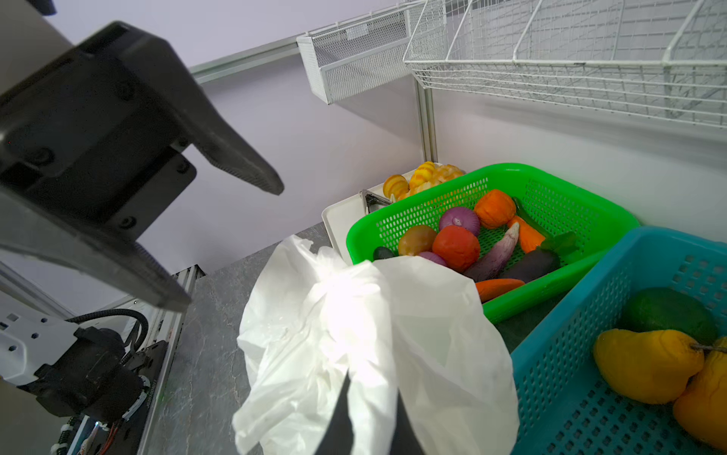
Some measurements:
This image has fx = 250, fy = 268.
The spot at (205,379): less than 30 centimeters from camera?
No.
The spot at (171,361): less than 90 centimeters from camera?
Yes.
The spot at (406,209): less than 36 centimeters from camera?
No.
The spot at (231,292): less than 28 centimeters from camera?
No.
The spot at (331,125): less than 100 centimeters from camera?
Yes.
The spot at (434,196): less than 30 centimeters from camera?
No.
How far off is the spot at (140,203) from whoever took this picture? [cm]
14.0
What's the as-the-crow-flies distance from the spot at (331,125) to the spot at (205,379)? [cm]
55.2
